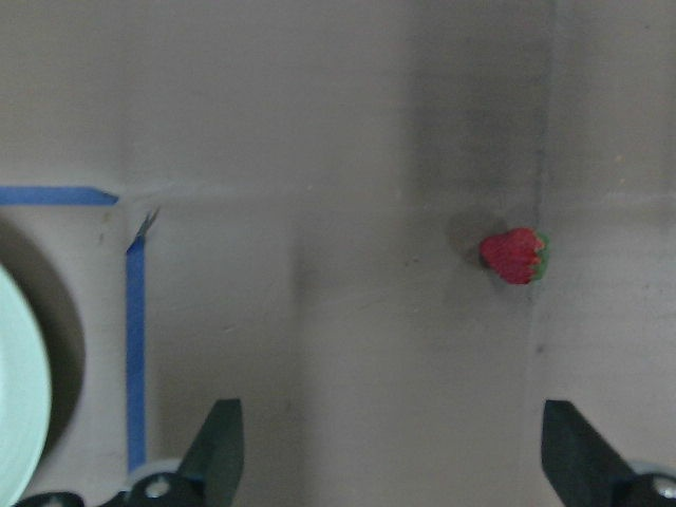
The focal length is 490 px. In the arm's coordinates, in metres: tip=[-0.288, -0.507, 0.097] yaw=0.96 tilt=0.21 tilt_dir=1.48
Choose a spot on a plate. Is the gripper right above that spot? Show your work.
Plate: at (24, 367)
Where the gripper would land: (324, 352)
Gap right in the image ≈ -0.160 m
Gap up in the image ≈ 0.000 m
Image right, in the arm's axes = (cos(yaw), sin(yaw)) = (cos(0.96), sin(0.96)) = (0.574, 0.819)
Image up, in the arm's axes = (-sin(yaw), cos(yaw)) = (-0.819, 0.574)
Move = gap right × image right + gap up × image up = -0.160 × (0.574, 0.819) + 0.000 × (-0.819, 0.574) = (-0.092, -0.131) m
New position = tip + move = (-0.288, -0.507) + (-0.092, -0.131) = (-0.380, -0.638) m
Length of the move = √((-0.092)² + (-0.131)²) = 0.160 m
Lined up (within 0.02 m)? 0.160 ≥ 0.02, so no
